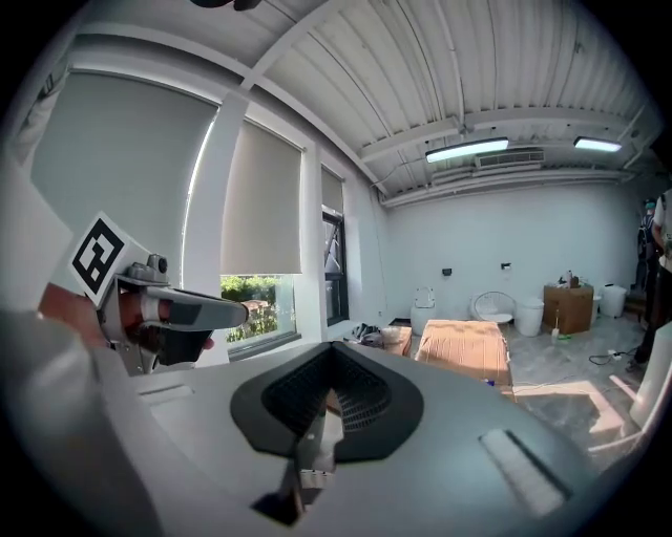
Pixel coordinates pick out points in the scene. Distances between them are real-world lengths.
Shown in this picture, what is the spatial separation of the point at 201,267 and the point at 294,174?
1.34m

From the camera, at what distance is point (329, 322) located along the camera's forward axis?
6.798 feet

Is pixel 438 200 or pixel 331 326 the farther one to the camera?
pixel 438 200

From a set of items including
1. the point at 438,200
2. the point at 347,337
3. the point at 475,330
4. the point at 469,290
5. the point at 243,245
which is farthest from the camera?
the point at 438,200

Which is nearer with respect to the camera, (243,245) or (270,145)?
(243,245)

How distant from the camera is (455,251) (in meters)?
2.65

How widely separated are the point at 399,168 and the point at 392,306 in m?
2.75

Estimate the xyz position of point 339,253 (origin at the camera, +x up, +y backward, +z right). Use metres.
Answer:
(0.177, -2.360, 0.087)

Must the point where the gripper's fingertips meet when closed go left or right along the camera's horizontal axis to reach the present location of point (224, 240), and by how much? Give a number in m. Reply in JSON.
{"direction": "left", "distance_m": 0.773}

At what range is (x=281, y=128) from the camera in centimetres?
130.8

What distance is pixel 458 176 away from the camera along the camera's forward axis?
221.2 centimetres

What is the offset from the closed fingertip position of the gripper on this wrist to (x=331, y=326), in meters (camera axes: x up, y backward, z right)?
(-0.758, -1.902, -0.027)

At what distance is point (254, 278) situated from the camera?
4.566 ft

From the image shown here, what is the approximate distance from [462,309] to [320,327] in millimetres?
2809

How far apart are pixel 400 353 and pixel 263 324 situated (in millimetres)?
1230

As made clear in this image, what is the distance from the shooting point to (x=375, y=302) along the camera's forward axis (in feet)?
8.24

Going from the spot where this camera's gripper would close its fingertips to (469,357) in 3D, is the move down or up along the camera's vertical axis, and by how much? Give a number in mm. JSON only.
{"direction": "down", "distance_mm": 491}

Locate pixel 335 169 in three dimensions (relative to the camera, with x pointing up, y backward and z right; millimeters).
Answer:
(1401, -2117, 24)

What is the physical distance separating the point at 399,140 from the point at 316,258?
1.93m

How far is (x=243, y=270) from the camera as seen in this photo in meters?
1.10

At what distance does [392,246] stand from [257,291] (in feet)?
9.56

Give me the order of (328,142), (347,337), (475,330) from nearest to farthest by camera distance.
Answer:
(475,330) < (347,337) < (328,142)

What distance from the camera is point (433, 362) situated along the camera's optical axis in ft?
2.58

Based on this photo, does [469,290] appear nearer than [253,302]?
No

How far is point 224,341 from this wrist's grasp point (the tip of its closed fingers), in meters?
1.03

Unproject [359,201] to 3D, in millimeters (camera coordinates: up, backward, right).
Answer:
(980, -2345, 398)

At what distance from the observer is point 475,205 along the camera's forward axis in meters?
2.39
